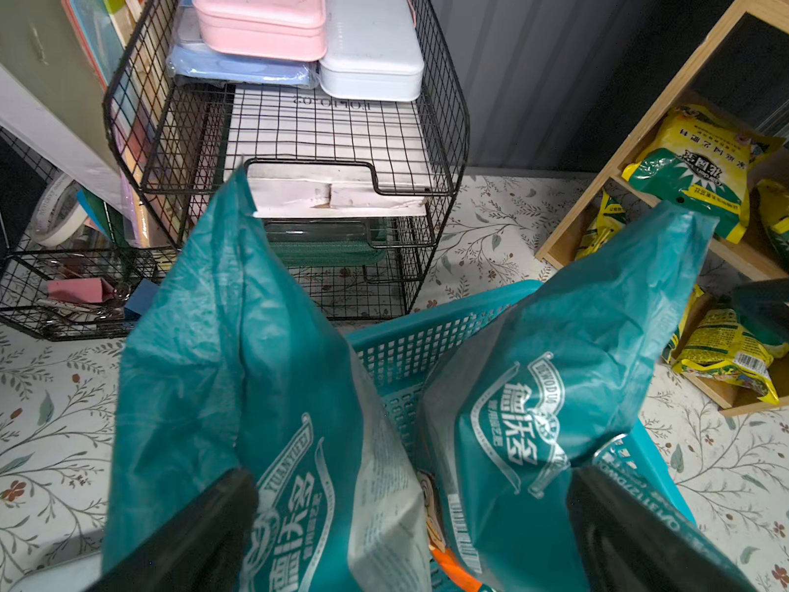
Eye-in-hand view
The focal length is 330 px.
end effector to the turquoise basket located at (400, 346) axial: 0.214m
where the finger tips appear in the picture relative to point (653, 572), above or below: above
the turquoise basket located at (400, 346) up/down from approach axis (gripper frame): 0.106m down
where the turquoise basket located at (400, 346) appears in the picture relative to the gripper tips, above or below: above
